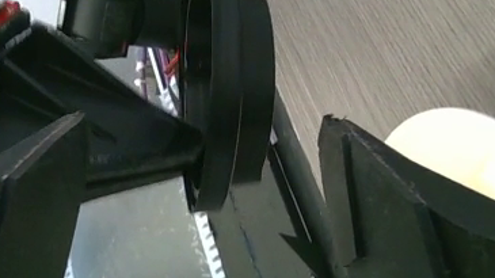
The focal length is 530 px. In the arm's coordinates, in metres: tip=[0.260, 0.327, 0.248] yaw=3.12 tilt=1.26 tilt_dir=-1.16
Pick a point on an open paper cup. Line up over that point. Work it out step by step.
Open paper cup: pixel (484, 166)
Where the gripper would land: (228, 128)
Error right in the image ~ 0.009 m
Error up in the image ~ -0.012 m
Image right, in the arm's axes = (cos(yaw), sin(yaw)) = (cos(3.12), sin(3.12)) = (-1.000, 0.022)
Image up, in the arm's axes = (-sin(yaw), cos(yaw)) = (-0.022, -1.000)
Move = error right * image right + error up * image up = 0.009 * (-1.000, 0.022) + (-0.012) * (-0.022, -1.000) = (-0.009, 0.012) m
New position = tip + move = (0.260, 0.327) + (-0.009, 0.012) = (0.251, 0.339) m
Distance to move = sqrt((-0.009)**2 + 0.012**2) = 0.015 m
Lined up already (within 0.02 m)? 0.015 < 0.02, so yes
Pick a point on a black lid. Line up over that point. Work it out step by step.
Black lid: pixel (233, 57)
Where the gripper would land: (228, 128)
Error right in the image ~ 0.007 m
Error up in the image ~ 0.019 m
Image right, in the arm's axes = (cos(yaw), sin(yaw)) = (cos(3.12), sin(3.12)) = (-1.000, 0.022)
Image up, in the arm's axes = (-sin(yaw), cos(yaw)) = (-0.022, -1.000)
Move = error right * image right + error up * image up = 0.007 * (-1.000, 0.022) + 0.019 * (-0.022, -1.000) = (-0.007, -0.019) m
New position = tip + move = (0.260, 0.327) + (-0.007, -0.019) = (0.253, 0.308) m
Distance to move = sqrt((-0.007)**2 + (-0.019)**2) = 0.02025 m
Lined up already (within 0.02 m)? 0.02025 >= 0.02, so no
